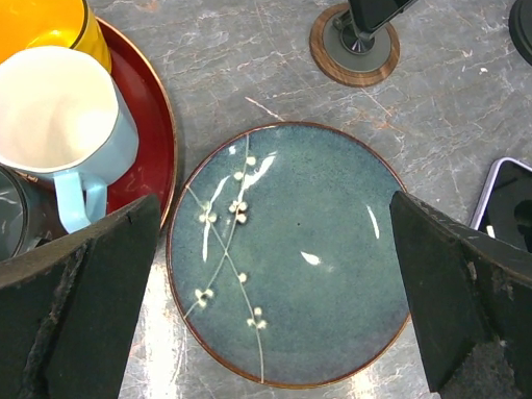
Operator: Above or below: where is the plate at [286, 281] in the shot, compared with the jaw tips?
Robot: below
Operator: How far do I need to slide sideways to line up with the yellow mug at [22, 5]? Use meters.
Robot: 0.196 m left
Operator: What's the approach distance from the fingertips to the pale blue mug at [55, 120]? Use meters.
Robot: around 0.091 m
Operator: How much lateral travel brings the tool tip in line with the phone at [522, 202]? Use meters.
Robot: 0.233 m right
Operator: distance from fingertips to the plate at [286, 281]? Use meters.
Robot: around 0.212 m
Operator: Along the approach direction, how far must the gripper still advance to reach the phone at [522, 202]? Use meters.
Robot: around 0.129 m
